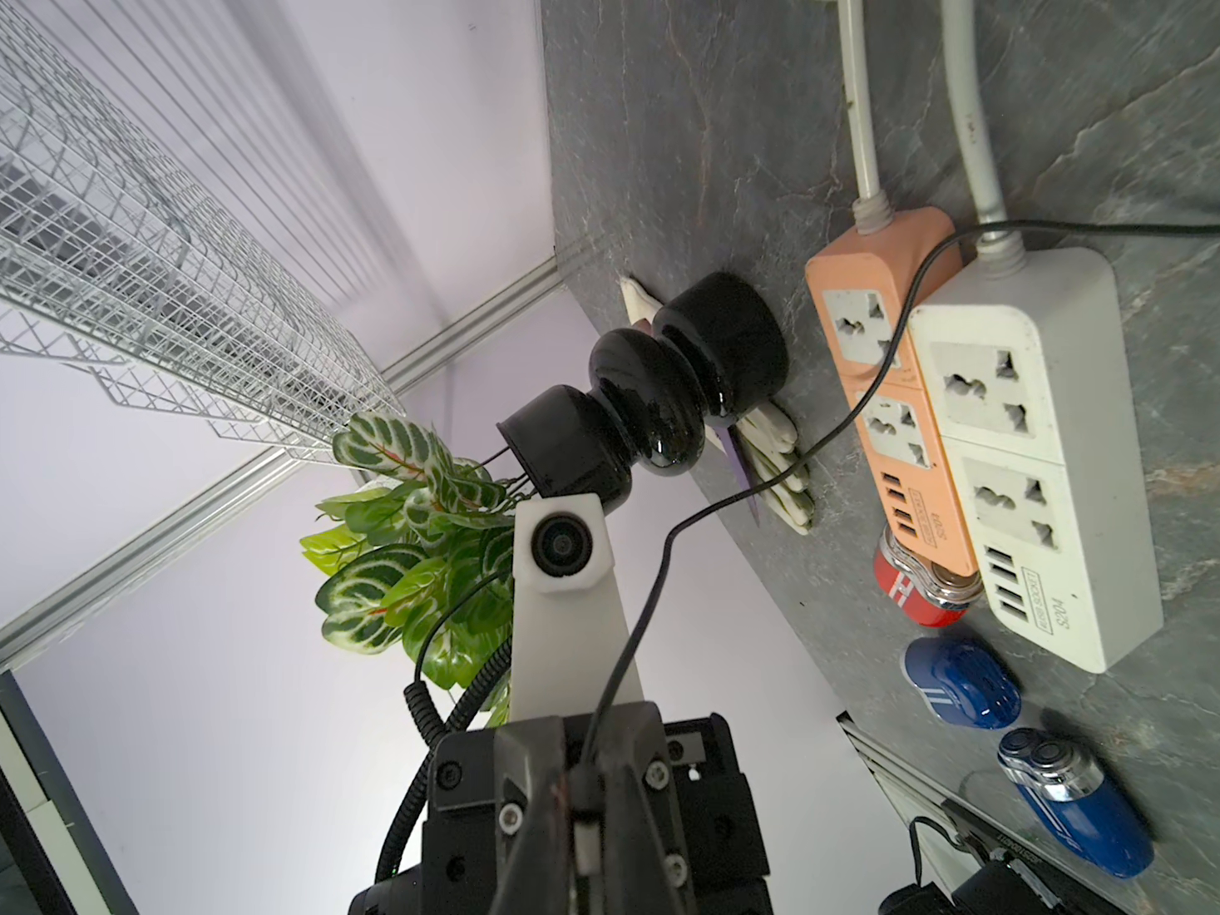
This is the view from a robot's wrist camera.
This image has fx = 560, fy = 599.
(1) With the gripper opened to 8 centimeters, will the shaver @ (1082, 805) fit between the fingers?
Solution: Yes
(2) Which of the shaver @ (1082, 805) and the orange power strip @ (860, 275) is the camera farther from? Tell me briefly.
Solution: The shaver lies farther out.
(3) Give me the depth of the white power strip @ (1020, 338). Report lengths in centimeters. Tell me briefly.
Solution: Estimated at 17.4 centimeters.
